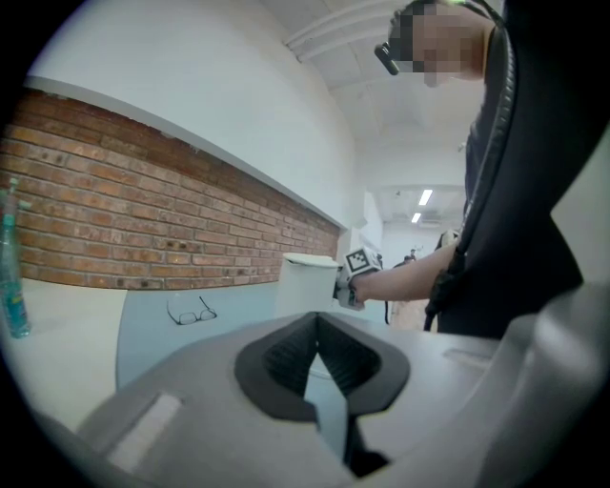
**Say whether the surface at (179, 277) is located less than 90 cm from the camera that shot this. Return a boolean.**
true

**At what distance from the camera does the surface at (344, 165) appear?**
approx. 185.4 cm

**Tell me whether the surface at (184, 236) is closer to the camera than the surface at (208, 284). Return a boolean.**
true

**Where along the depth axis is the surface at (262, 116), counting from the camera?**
approx. 70.3 cm

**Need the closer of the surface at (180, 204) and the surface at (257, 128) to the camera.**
the surface at (180, 204)

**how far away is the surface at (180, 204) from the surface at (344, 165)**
approx. 194.9 cm

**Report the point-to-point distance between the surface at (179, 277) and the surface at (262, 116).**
approx. 101.5 cm

